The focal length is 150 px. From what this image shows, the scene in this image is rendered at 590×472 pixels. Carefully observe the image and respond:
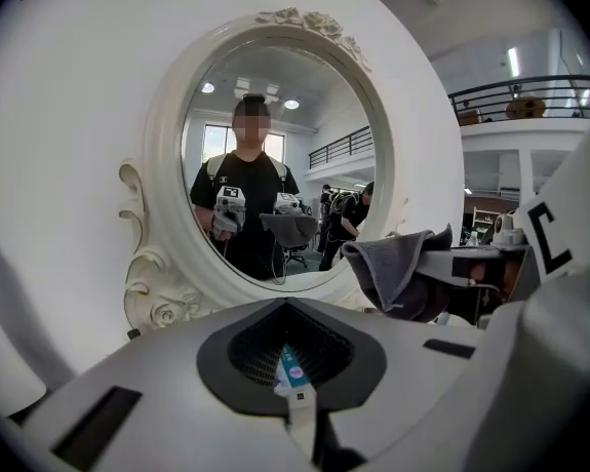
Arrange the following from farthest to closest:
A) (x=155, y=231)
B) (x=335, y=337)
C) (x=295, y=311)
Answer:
(x=155, y=231)
(x=295, y=311)
(x=335, y=337)

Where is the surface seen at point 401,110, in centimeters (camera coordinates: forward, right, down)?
(32.3, 32.0, -36.0)

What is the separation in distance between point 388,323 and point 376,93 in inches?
19.03

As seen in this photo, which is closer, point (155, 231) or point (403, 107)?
point (155, 231)

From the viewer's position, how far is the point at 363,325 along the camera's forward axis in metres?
0.069

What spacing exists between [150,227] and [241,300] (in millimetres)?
173

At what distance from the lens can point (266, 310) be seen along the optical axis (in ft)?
0.297

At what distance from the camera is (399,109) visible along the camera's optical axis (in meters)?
0.318

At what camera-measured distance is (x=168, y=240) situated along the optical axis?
172 mm

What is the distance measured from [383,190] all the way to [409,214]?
0.128 meters

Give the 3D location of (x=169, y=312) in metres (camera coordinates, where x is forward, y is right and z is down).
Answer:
(0.181, -0.186, 0.119)

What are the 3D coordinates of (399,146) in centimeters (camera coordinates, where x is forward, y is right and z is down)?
(33.5, 28.4, -23.5)

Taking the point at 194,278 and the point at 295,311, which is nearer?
the point at 295,311

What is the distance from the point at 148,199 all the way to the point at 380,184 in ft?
1.598

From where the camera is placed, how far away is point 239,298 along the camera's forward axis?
229mm

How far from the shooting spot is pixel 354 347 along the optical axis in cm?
5.5

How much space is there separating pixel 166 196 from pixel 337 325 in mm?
227

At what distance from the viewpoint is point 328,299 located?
0.317m

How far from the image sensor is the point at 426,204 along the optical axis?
44.8 cm

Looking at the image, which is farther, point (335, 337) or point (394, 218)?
point (394, 218)

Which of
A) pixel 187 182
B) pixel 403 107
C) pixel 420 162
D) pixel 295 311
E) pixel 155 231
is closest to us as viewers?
pixel 295 311

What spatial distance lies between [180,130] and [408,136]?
0.555 metres

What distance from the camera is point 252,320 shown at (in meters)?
0.077
